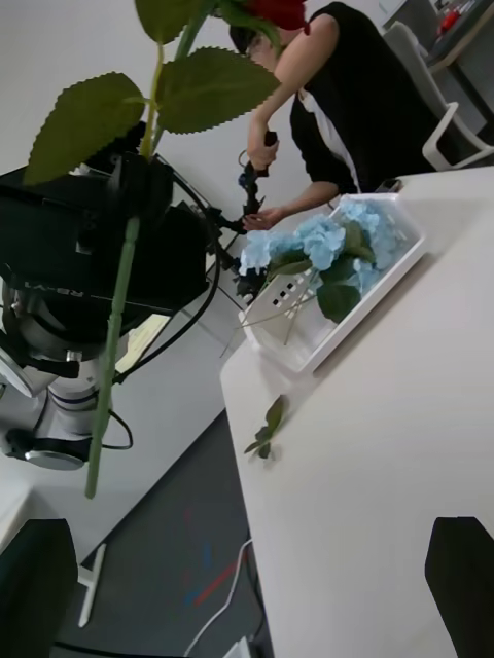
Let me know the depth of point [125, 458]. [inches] 111.4 inches.
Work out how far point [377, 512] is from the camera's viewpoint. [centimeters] 45.9 centimeters.
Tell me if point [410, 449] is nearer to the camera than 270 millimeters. Nope.
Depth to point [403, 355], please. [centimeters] 59.8 centimeters.
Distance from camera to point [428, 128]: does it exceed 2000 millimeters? Nope.
